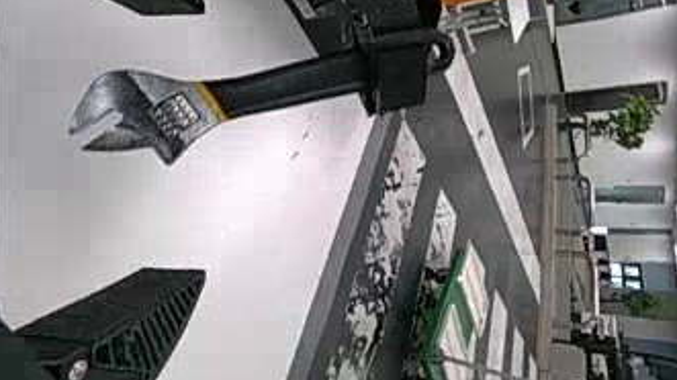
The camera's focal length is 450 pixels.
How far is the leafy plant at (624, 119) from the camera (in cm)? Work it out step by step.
Physical size: about 86.2 cm
Edge pixels: (614, 139), (637, 96)
Size in pixels = sqrt((637 - 614)^2 + (139 - 96)^2) = 49 px
Distance from the camera = focal length * physical size / size in pixels = 450 * 86.2 / 49 = 791.6 cm
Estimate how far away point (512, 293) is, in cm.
482.8
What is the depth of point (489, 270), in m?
4.15
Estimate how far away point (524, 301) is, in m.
5.38
